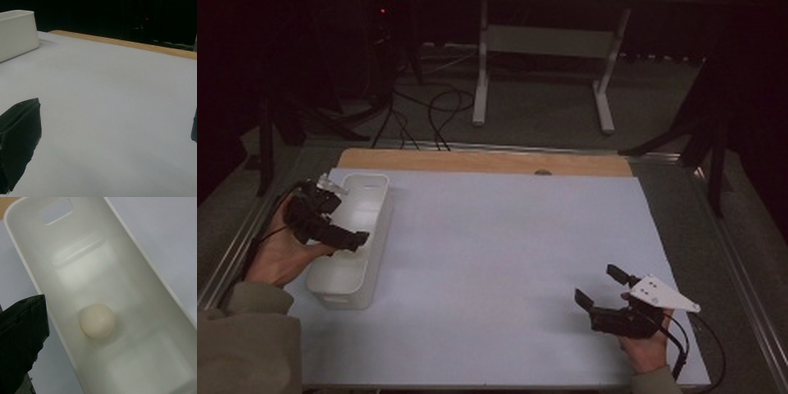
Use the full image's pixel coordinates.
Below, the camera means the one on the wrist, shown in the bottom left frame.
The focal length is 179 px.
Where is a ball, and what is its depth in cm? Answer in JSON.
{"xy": [96, 320], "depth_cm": 22.1}
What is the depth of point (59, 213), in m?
0.282
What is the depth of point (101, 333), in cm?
22.2
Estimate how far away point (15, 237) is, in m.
0.172
